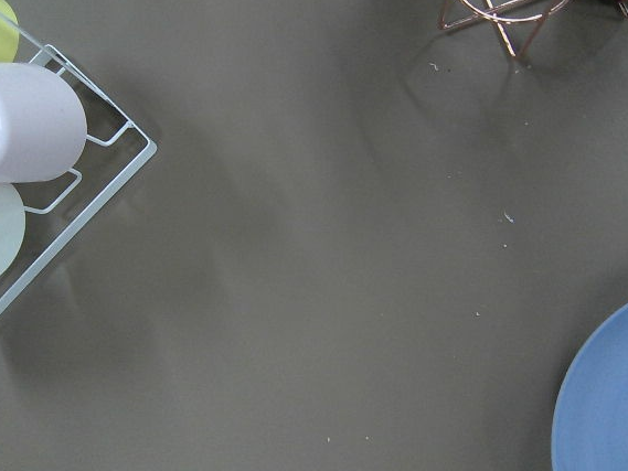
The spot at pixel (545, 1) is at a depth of 0.393 meters.
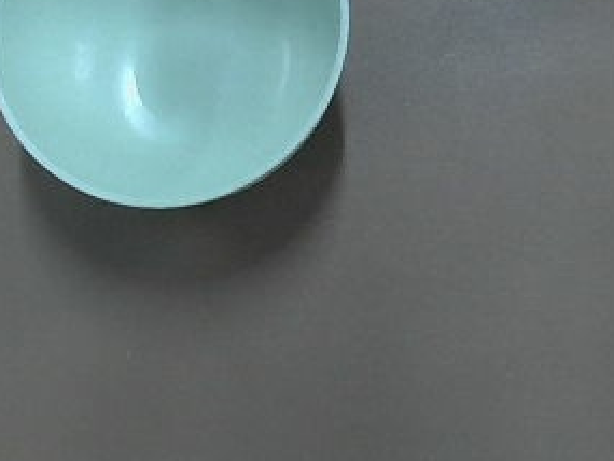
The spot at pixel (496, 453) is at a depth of 0.382 meters.
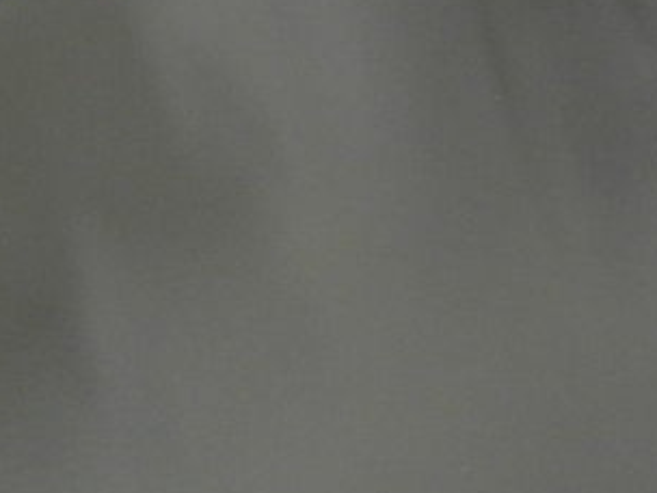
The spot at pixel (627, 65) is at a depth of 0.313 meters.
